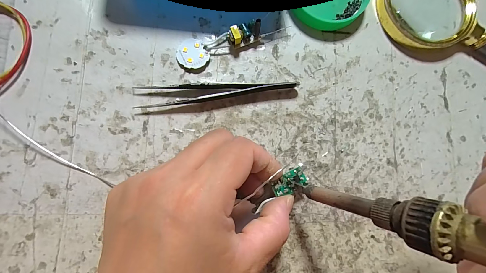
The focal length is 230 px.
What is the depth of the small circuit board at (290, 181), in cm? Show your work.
Edges: (274, 194), (304, 173)
Real size across the line of sight ≈ 2.4 cm
Size in pixels = √((304 − 274)² + (194 − 173)²) = 37 px
Depth = focal length × real size ÷ size in pixels = 230 × 2.4 ÷ 37 = 14.9 cm
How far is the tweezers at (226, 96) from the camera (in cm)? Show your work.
Edges: (141, 107), (299, 82)
Real size across the line of sight ≈ 11.4 cm
Size in pixels = √((299 − 141)² + (107 − 82)²) = 160 px
Depth = focal length × real size ÷ size in pixels = 230 × 11.4 ÷ 160 = 16.4 cm
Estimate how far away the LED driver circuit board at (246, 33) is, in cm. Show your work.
Edges: (227, 38), (260, 30)
Real size across the line of sight ≈ 2.5 cm
Size in pixels = √((260 − 227)² + (38 − 30)²) = 34 px
Depth = focal length × real size ÷ size in pixels = 230 × 2.5 ÷ 34 = 16.9 cm
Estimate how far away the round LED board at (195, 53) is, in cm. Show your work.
Edges: (176, 54), (210, 54)
Real size across the line of sight ≈ 2.5 cm
Size in pixels = 210 − 176 = 34 px
Depth = focal length × real size ÷ size in pixels = 230 × 2.5 ÷ 34 = 16.9 cm
